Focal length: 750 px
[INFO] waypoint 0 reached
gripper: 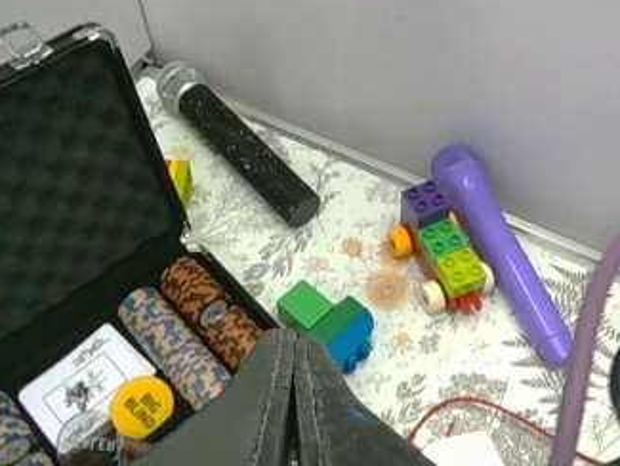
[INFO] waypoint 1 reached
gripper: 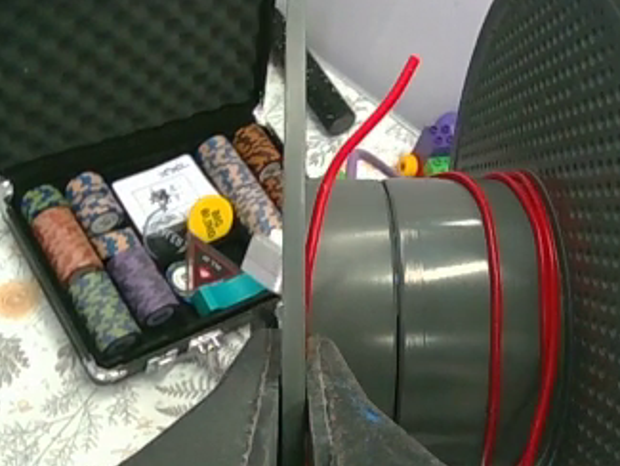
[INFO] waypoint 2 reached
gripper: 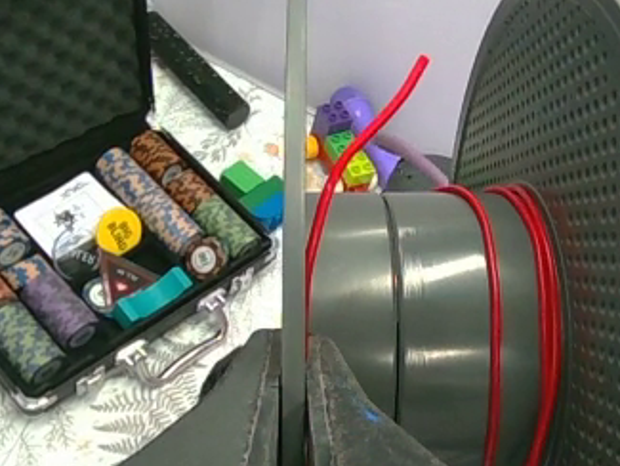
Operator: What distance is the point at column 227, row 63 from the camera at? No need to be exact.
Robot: 1027 mm
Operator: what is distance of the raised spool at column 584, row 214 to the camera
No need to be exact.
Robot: 152 mm
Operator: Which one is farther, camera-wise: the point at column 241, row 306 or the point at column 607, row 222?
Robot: The point at column 241, row 306
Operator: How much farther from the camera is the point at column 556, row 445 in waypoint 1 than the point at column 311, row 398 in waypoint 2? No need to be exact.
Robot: 53 mm
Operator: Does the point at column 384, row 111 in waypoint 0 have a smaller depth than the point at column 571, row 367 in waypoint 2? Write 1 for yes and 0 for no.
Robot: 0
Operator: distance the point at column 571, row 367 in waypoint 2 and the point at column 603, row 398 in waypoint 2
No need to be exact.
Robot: 14 mm
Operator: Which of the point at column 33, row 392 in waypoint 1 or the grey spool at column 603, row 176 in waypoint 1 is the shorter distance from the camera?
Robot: The grey spool at column 603, row 176 in waypoint 1
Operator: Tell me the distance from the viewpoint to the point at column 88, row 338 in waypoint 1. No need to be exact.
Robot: 628 mm
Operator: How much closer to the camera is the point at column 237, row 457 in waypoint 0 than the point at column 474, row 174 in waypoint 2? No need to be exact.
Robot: 142 mm
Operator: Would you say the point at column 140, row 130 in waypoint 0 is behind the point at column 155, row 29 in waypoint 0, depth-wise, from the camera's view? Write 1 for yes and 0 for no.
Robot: 0
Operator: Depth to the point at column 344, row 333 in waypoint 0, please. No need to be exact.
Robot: 612 mm
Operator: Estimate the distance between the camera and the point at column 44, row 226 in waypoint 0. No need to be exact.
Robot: 579 mm
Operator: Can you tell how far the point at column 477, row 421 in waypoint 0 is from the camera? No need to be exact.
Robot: 600 mm
